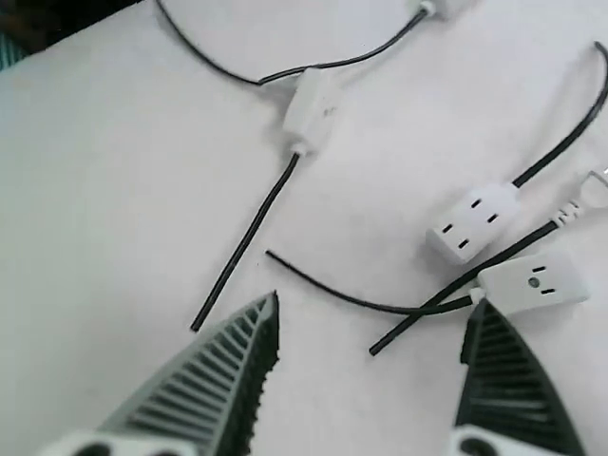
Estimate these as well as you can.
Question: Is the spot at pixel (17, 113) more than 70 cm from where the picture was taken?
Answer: No

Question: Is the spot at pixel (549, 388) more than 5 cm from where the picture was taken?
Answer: Yes

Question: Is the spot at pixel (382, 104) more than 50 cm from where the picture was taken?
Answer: No

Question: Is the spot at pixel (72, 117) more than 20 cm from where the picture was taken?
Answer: Yes

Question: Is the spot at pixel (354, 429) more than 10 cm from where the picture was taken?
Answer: Yes

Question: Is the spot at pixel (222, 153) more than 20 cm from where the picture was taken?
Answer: Yes

